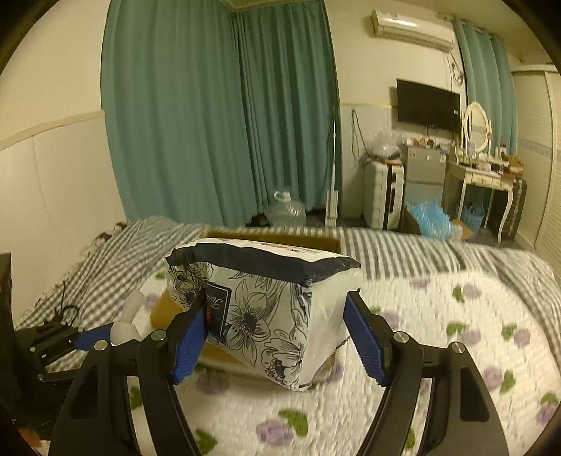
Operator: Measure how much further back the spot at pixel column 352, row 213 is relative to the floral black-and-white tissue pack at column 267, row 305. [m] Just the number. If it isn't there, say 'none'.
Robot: 2.047
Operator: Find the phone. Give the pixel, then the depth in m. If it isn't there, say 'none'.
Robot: none
